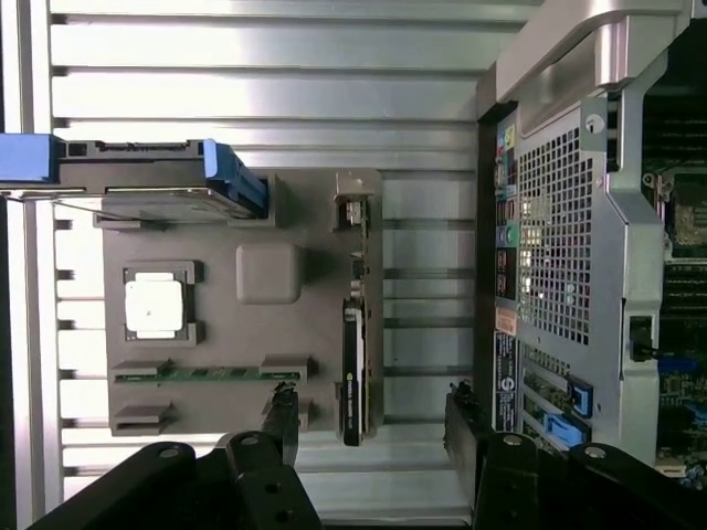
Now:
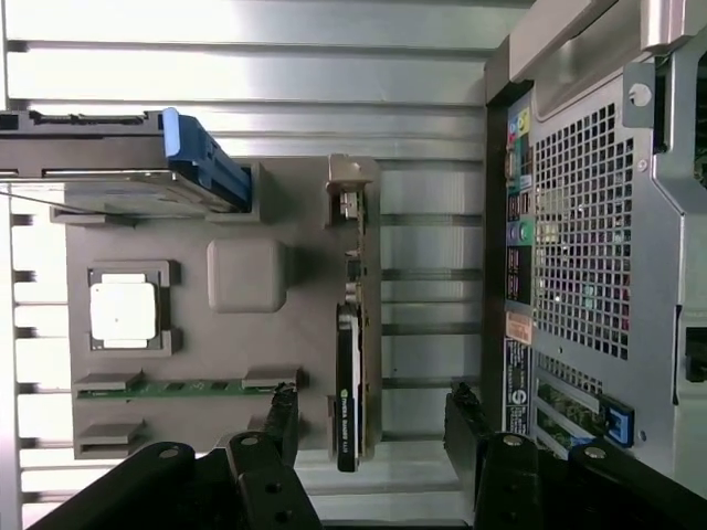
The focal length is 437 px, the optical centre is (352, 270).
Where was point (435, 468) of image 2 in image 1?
[433, 449]
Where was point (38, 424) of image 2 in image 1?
[77, 406]
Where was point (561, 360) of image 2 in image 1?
[539, 348]
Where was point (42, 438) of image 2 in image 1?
[81, 419]
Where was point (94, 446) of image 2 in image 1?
[128, 425]
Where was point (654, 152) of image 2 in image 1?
[607, 171]
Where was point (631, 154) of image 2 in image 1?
[591, 171]
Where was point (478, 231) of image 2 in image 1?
[471, 234]
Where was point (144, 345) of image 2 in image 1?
[172, 335]
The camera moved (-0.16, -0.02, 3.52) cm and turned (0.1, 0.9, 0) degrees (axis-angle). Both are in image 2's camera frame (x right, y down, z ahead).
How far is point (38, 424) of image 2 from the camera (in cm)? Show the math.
Same point in image 1: (77, 406)
Lens distortion: small
Without the rotation = (77, 406) rotated by (-0.1, -0.9, 0) degrees = (67, 408)
Parallax in x = 67 - 38 = 29 px
Pixels from centre = 67 - 352 = -285 px
Depth = (focal length * move right - pixels from centre * move ahead) / parallax = (437 * (-0.16) - (-285) * 3.52) / 29 = (-69.92 - (-1003.2)) / 29 = 933.28 / 29 = 32.2 cm
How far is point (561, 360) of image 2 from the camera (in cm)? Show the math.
Same point in image 1: (539, 348)
Lens distortion: small
Without the rotation = (539, 348) rotated by (-0.1, -0.9, 0) degrees = (531, 348)
Parallax in x = 531 - 561 = -30 px
Pixels from centre = 531 - 352 = 179 px
Depth = (focal length * move right - pixels from centre * move ahead) / parallax = (437 * (-0.16) - 179 * 3.52) / (-30) = (-69.92 - 630.08) / (-30) = -700 / (-30) = 23.3 cm
